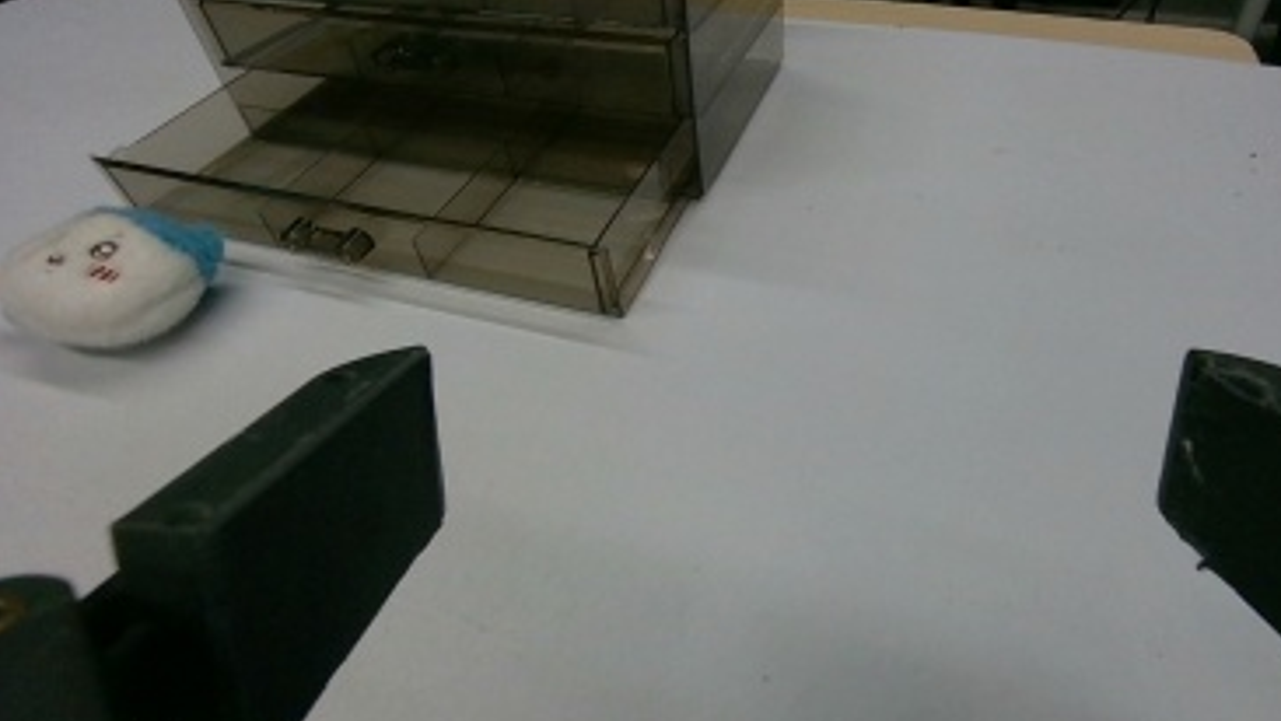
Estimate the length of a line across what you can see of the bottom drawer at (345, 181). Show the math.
Physical size ≈ 23.0 cm
Edge pixels: (118, 154), (673, 221)
Size in pixels = √((673 - 118)² + (221 - 154)²) = 559 px
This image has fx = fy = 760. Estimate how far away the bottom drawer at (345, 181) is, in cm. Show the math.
Distance = focal length × physical size / size in pixels = 760 × 23.0 / 559 = 31.3 cm
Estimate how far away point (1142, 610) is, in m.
0.181
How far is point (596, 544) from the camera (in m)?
0.201
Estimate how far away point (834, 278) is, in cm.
27.5
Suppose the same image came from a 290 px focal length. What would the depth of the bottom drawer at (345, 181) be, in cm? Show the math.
Distance = focal length × physical size / size in pixels = 290 × 23.0 / 559 = 11.9 cm
